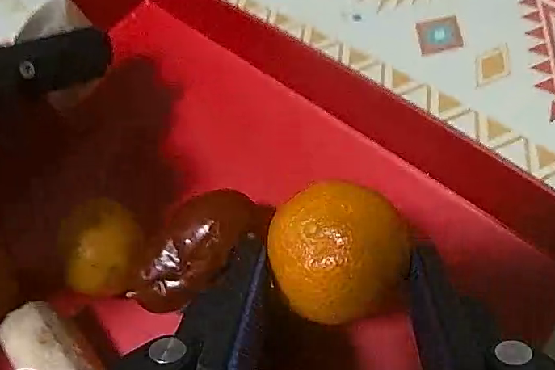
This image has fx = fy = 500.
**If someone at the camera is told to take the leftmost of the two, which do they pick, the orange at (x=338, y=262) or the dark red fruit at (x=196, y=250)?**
the dark red fruit

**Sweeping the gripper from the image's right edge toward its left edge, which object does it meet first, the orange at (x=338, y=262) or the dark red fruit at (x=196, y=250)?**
the orange

